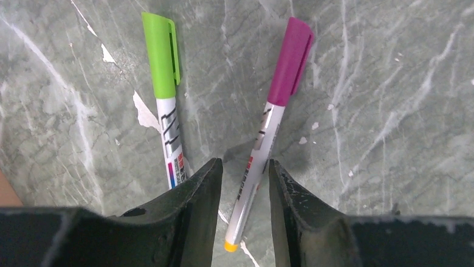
Prompt: If the green-capped pen seen at [164, 93] got shoved toward the magenta-capped pen seen at [268, 123], would it move to the right from the camera's view? Answer in JSON.
Response: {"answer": "yes"}

Prompt: In the camera's view, would moving the gripper a little to the right bring it sideways nearer to the green-capped pen seen at [164, 93]? Answer in JSON.
Response: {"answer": "no"}

